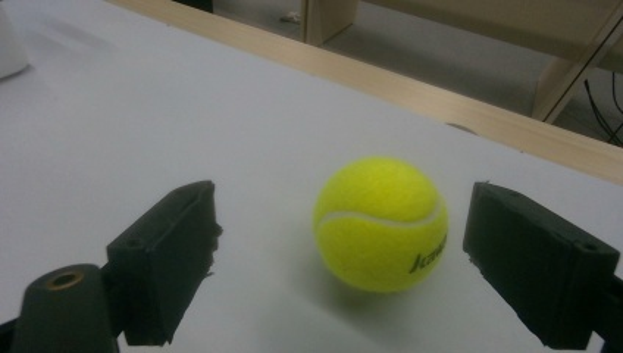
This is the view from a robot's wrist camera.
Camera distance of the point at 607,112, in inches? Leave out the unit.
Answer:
64.8
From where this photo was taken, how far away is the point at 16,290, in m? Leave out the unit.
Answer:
0.164
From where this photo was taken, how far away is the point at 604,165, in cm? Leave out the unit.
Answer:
28.8
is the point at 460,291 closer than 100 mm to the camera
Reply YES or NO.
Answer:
NO.
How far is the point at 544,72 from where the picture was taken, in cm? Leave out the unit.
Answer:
186.4
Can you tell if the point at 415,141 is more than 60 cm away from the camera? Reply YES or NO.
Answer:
NO.
